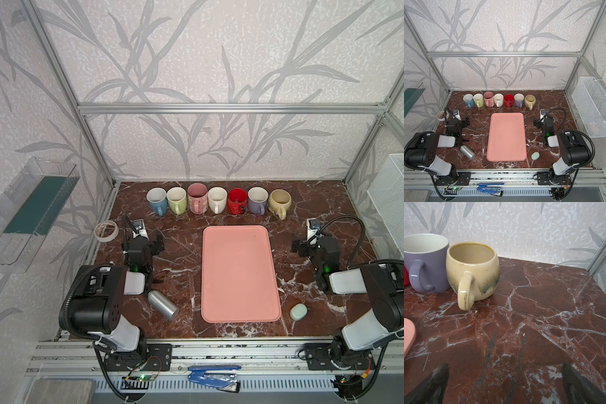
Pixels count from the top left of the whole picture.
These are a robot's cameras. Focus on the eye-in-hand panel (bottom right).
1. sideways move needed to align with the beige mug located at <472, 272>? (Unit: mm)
About 48 millimetres left, I think.
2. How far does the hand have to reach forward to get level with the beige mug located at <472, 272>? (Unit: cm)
12.2 centimetres more.
